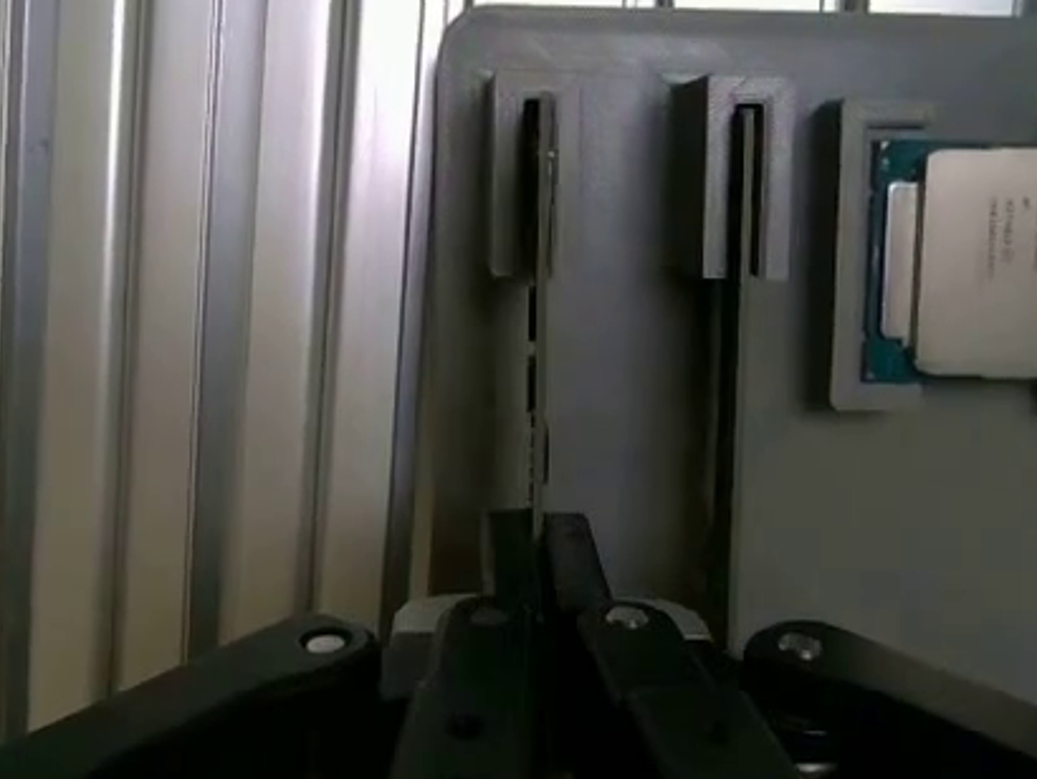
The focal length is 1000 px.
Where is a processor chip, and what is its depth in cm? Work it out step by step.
Pixel: (1002, 246)
Edge pixels: (1004, 378), (1010, 148)
Size in pixels = sqrt((1010 - 1004)^2 + (378 - 148)^2) = 230 px
True size: about 4.2 cm
Distance = focal length * true size / size in pixels = 1000 * 4.2 / 230 = 18.3 cm
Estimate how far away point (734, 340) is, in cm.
17.4
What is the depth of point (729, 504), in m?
0.180
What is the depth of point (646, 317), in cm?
19.1
